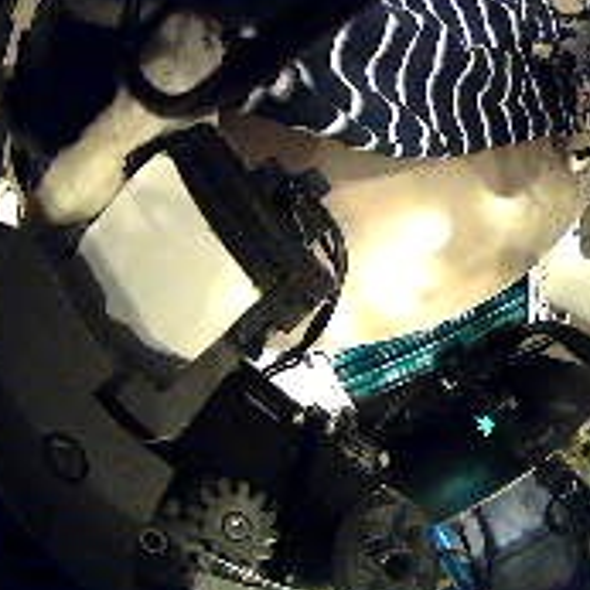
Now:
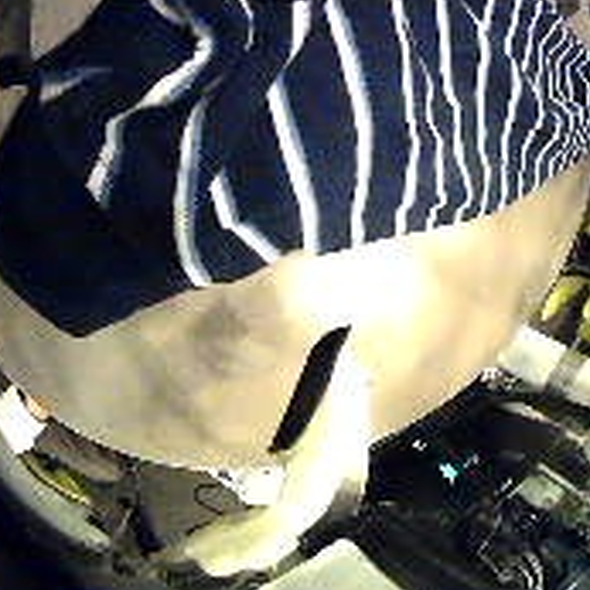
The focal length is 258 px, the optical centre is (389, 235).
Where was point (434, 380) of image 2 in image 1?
[440, 271]
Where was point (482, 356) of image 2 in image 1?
[507, 259]
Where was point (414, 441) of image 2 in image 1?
[443, 379]
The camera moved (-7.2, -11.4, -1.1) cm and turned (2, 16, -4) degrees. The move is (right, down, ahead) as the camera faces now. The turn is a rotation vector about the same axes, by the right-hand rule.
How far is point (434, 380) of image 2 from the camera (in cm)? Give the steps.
Match in image 1: (440, 271)
Lens distortion: too large to triangulate
Estimated depth ~ 25.6 cm
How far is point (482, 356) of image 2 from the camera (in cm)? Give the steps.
Match in image 1: (507, 259)
Lens distortion: too large to triangulate
Estimated depth ~ 30.4 cm
